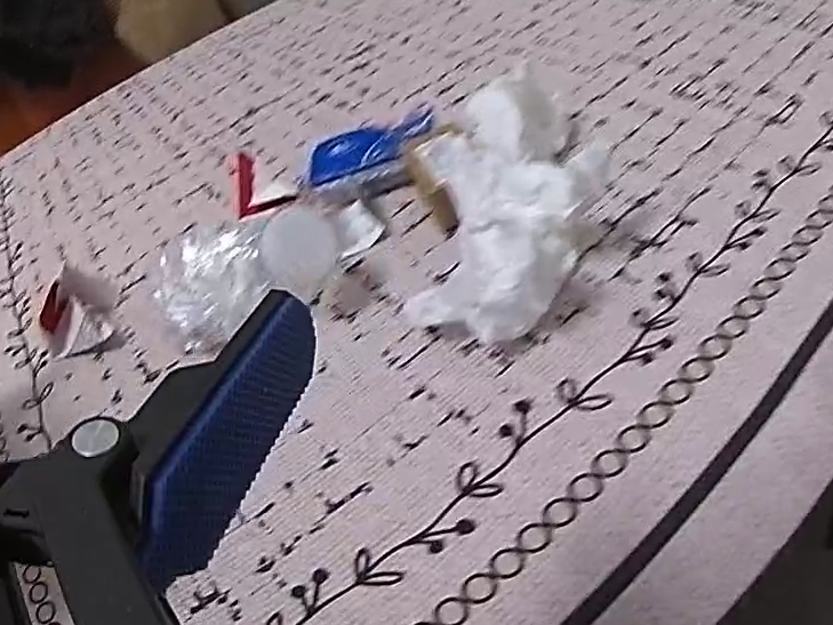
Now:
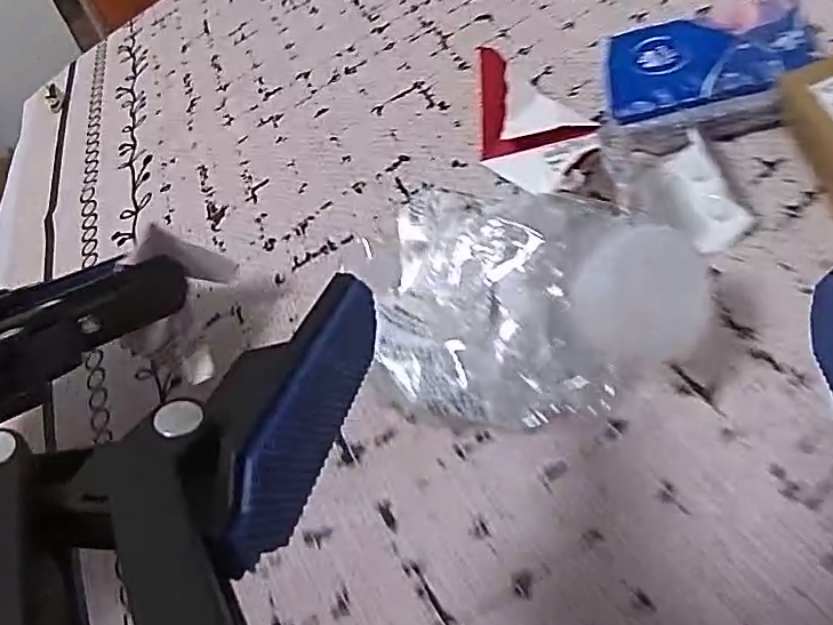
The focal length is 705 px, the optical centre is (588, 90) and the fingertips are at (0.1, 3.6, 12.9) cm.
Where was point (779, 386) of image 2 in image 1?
[389, 312]
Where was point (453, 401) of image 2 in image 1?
[206, 325]
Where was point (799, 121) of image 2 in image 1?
[417, 175]
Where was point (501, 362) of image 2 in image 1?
[230, 296]
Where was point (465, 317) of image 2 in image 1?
[218, 286]
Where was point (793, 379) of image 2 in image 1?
[396, 308]
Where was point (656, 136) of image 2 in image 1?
[335, 194]
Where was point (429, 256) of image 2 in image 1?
[194, 249]
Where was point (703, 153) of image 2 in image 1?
[363, 201]
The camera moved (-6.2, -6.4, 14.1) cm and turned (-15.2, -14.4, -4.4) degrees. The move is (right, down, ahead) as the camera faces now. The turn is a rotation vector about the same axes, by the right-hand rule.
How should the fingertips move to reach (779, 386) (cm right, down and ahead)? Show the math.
In image 1: (389, 312)
Lens distortion: large, but it has little effect on this depth
Without the rotation = (389, 312) rotated by (15.2, 14.4, 4.4) degrees = (568, 105)
Parallax in y = 105 - 386 = -281 px
Pixels from centre = 105 - 90 = 15 px
Depth = (focal length · move down - pixels from centre · move ahead) / parallax = (705 · (-6.4) - 15 · 14.1) / (-281) = (-4512 - 211.5) / (-281) = -4723.5 / (-281) = 16.8 cm
Right of the camera ≈ 5.0 cm
Down from the camera ≈ 7.8 cm
From the fingertips = (right, down, depth) - fingertips = (5.0, 7.8, 16.8) - (0.1, 3.6, 12.9) = (4.9, 4.2, 3.9) cm
Is that point where the fingertips would close? no
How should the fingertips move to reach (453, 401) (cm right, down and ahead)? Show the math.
In image 1: (206, 325)
Lens distortion: too large to triangulate
Estimated depth ≈ 16.8 cm
Right of the camera ≈ -3.5 cm
Down from the camera ≈ 8.1 cm
From the fingertips = (right, down, depth) - fingertips = (-3.5, 8.1, 16.8) - (0.1, 3.6, 12.9) = (-3.6, 4.5, 3.9) cm
Is that point where the fingertips would close? no
